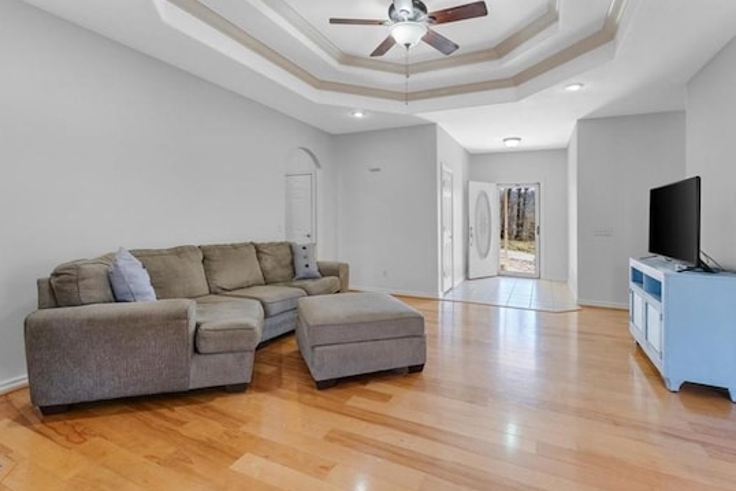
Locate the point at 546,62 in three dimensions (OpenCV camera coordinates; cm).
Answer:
(183, -187, 370)

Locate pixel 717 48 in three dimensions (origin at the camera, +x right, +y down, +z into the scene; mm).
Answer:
(2741, -1545, 2811)

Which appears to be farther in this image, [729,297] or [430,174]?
[430,174]

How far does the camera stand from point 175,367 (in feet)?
7.78

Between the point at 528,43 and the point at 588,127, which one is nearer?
the point at 528,43

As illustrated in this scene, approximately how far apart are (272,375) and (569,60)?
3856 millimetres

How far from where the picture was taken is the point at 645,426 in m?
2.11

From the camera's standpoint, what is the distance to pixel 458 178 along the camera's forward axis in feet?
22.3

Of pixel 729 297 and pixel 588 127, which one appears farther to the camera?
pixel 588 127

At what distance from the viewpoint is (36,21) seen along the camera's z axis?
2.61 m

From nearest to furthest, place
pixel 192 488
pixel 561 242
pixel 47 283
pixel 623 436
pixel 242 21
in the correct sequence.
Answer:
pixel 192 488 < pixel 623 436 < pixel 47 283 < pixel 242 21 < pixel 561 242

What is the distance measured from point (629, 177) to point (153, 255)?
5.51 meters

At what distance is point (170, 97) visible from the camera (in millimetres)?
3554

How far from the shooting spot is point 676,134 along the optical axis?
14.8ft

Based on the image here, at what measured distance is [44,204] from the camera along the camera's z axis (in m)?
2.70

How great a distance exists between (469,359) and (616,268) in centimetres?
302

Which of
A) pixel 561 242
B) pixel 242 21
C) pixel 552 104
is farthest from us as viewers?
pixel 561 242

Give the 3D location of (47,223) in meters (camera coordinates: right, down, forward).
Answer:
(-2.30, -0.16, 2.72)

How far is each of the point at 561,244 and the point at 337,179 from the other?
455 centimetres

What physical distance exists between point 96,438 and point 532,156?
7.70 meters

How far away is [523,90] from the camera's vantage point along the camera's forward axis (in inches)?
162

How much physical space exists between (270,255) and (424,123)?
115 inches

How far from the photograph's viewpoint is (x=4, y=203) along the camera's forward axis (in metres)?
2.51
